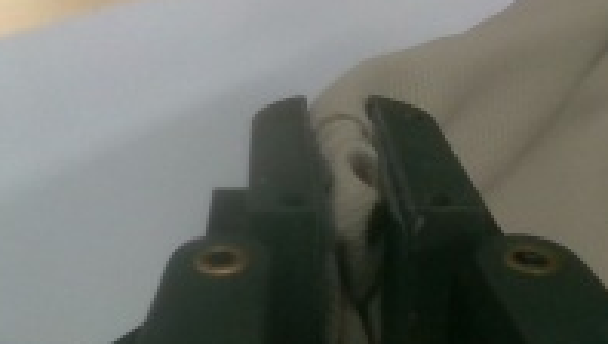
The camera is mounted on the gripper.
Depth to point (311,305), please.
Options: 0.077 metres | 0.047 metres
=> 0.077 metres
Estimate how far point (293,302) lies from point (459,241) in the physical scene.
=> 0.020 metres
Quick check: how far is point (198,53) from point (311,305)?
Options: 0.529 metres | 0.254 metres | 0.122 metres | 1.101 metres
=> 0.254 metres
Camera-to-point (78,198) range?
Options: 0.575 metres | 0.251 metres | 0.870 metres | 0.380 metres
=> 0.251 metres
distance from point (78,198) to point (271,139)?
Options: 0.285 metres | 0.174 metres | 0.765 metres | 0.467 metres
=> 0.174 metres
